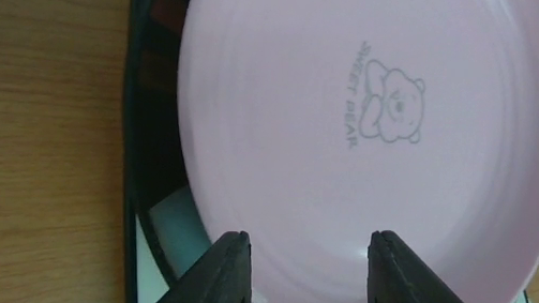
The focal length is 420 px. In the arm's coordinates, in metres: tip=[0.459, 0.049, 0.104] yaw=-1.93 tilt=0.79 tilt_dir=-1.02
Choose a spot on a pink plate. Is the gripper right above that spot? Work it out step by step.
Pink plate: pixel (373, 75)
Spot straight below the gripper: (231, 232)
Offset right in the image ≈ 0.069 m
Offset up in the image ≈ 0.061 m
Image right, in the arm's axes = (cos(yaw), sin(yaw)) = (cos(-1.93), sin(-1.93)) = (-0.352, -0.936)
Image up, in the arm's axes = (-sin(yaw), cos(yaw)) = (0.936, -0.352)
Move = offset right × image right + offset up × image up = 0.069 × (-0.352, -0.936) + 0.061 × (0.936, -0.352) = (0.033, -0.086) m
Target = tip + move = (0.459, 0.049) + (0.033, -0.086) = (0.492, -0.037) m
Distance to move = √(0.033² + (-0.086)²) = 0.092 m
Lined up (within 0.02 m)? 0.092 ≥ 0.02, so no
